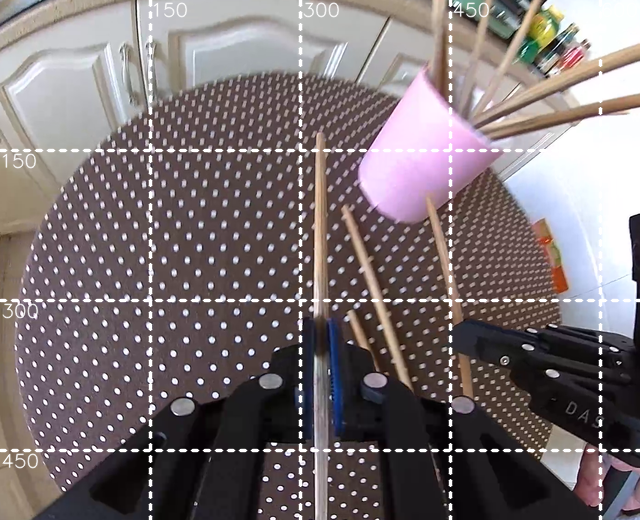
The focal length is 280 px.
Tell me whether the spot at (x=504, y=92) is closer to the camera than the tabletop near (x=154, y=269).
nope
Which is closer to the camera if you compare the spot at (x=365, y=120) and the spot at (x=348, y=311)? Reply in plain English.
Looking at the spot at (x=365, y=120) and the spot at (x=348, y=311), what sits nearer the lens is the spot at (x=348, y=311).
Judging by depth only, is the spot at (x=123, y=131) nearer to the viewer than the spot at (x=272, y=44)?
yep
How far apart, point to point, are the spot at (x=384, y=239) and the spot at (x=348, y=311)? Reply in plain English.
The distance from the spot at (x=384, y=239) to the spot at (x=348, y=311) is 6.7 cm.
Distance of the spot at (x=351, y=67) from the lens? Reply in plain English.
The spot at (x=351, y=67) appears at a camera distance of 43.1 cm.
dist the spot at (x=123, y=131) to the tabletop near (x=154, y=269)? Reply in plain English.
A string stretched from the spot at (x=123, y=131) to the tabletop near (x=154, y=269) would measure 13.2 cm.
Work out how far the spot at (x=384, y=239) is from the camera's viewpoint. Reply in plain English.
The spot at (x=384, y=239) has a depth from the camera of 21.6 cm.
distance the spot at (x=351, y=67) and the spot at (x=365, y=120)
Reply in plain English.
The real-world distance between the spot at (x=351, y=67) and the spot at (x=365, y=120) is approximately 26.9 cm.
